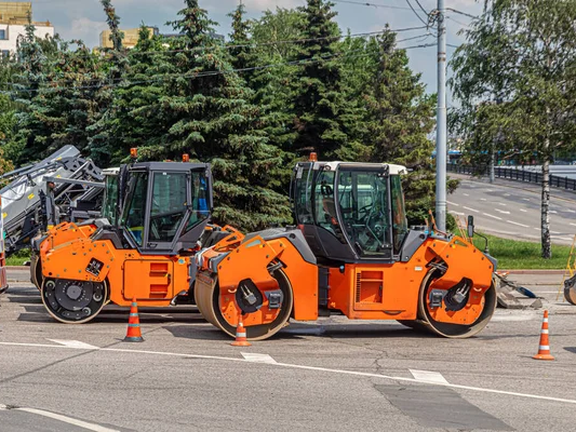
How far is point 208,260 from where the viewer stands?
15086mm

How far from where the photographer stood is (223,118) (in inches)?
1416

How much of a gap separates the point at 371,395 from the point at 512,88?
29.1 m

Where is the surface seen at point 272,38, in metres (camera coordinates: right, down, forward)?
(-1.23, -14.43, 75.43)

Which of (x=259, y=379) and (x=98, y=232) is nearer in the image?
(x=259, y=379)

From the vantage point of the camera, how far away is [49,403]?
9780 mm

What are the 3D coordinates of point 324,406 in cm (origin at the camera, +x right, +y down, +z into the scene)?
(39, 203, 990)

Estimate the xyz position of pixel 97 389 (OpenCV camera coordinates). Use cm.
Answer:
(-217, 198, 1056)

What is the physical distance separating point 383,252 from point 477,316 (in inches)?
78.7

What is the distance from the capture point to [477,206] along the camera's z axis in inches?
2564

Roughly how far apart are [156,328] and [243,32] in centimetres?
2781

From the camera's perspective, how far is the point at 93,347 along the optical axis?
546 inches

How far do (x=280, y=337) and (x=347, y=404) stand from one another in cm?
540

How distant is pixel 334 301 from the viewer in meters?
15.2

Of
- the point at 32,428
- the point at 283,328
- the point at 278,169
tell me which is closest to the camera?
the point at 32,428

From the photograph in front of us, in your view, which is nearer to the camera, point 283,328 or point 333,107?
point 283,328

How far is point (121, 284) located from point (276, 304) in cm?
365

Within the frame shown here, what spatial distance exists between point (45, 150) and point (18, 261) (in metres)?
13.7

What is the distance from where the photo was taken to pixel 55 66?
53.4 metres

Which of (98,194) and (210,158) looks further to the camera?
(210,158)

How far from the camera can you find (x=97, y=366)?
12054mm

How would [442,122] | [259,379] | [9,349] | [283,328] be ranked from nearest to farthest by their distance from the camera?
[259,379], [9,349], [283,328], [442,122]

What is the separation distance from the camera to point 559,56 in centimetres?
3724
